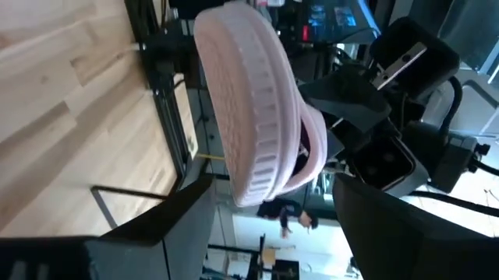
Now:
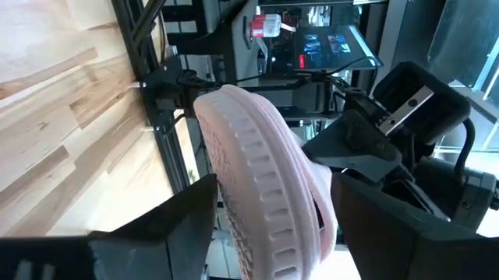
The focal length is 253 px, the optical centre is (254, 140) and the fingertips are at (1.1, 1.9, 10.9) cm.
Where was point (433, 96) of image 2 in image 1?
[426, 51]
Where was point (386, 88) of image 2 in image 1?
[383, 44]
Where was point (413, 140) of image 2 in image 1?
[404, 99]
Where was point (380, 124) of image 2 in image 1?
[373, 79]
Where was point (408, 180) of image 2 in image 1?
[396, 136]
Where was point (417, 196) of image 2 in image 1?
[403, 151]
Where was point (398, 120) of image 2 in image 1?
[391, 75]
